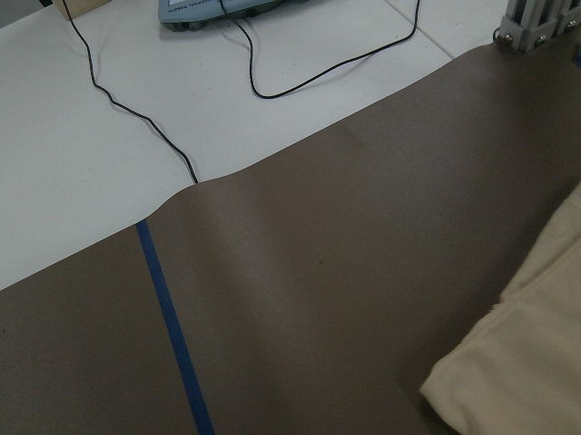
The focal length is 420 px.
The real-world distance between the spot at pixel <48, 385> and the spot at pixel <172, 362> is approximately 0.097 m.
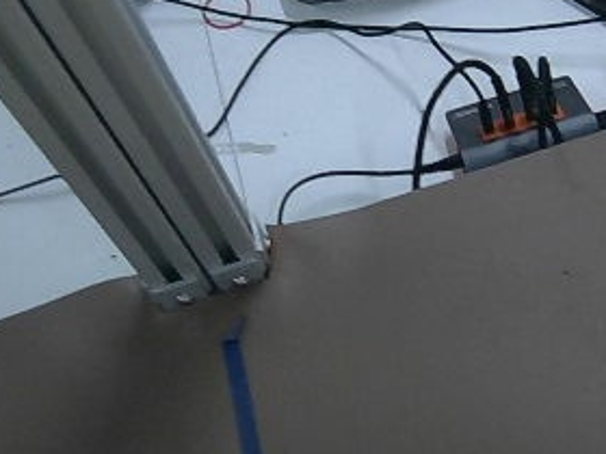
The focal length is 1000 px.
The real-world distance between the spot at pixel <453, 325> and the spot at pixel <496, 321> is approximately 0.023 m.
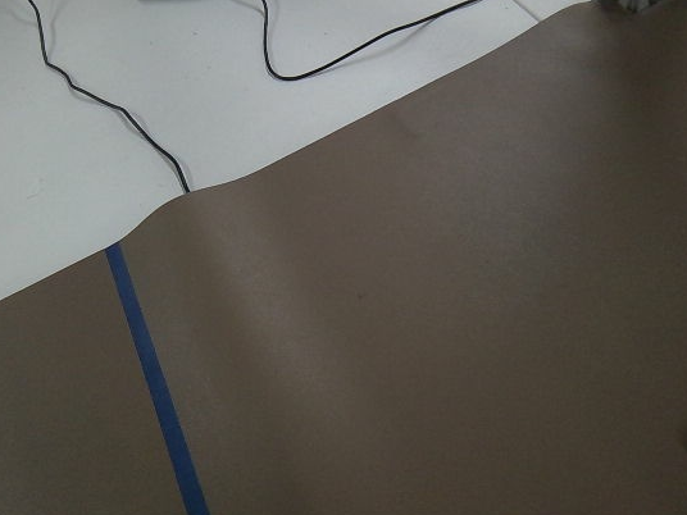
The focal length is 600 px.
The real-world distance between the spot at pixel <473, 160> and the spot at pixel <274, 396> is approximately 0.181 m.
